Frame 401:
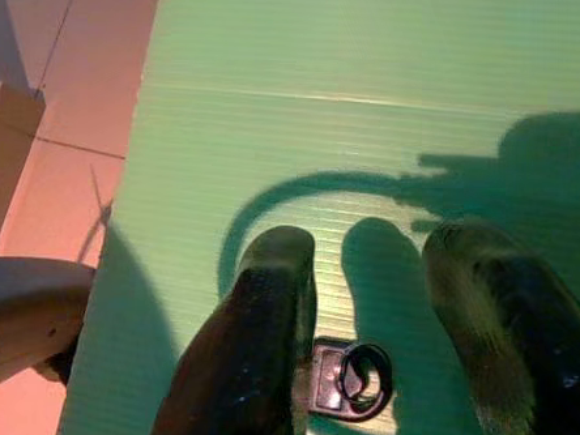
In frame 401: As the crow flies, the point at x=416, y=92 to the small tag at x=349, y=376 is 3.2 inches.
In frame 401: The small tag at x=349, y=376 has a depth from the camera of 5.3 inches.
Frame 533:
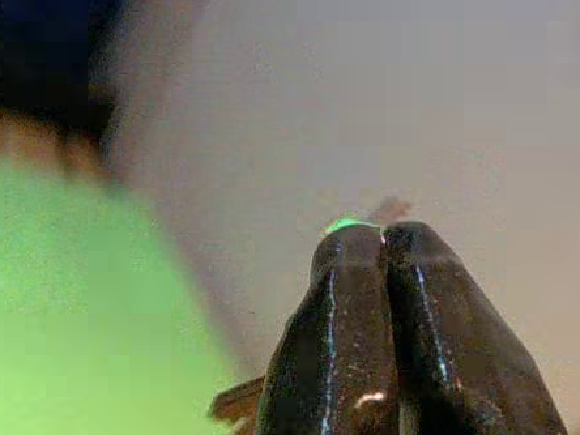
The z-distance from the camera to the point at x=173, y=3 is 34.7 inches.
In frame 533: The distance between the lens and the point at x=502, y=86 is 16.0 inches.
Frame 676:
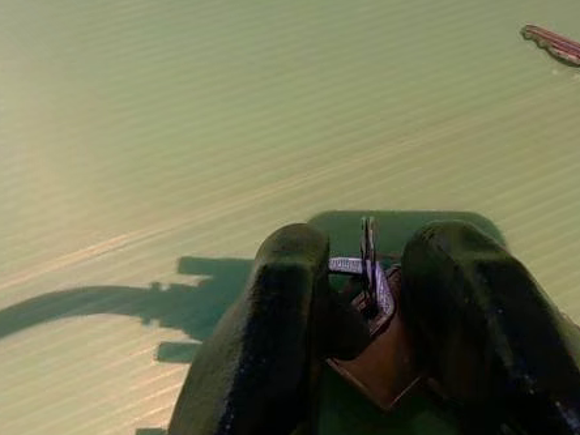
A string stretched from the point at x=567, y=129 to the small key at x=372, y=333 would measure 2.9 inches.
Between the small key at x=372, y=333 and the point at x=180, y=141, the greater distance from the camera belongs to the point at x=180, y=141.
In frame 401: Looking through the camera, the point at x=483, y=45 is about 5.8 inches away.
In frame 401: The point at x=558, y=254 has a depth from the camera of 5.1 inches.
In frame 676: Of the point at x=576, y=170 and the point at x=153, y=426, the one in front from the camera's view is the point at x=153, y=426.
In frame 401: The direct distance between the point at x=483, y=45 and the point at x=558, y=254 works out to 2.5 inches.
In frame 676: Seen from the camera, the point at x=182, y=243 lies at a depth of 4.6 inches.
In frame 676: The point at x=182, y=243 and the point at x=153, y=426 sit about 1.4 inches from each other.
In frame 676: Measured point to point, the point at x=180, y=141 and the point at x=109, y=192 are 0.8 inches apart.
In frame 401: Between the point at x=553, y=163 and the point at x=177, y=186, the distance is 4.4 inches.
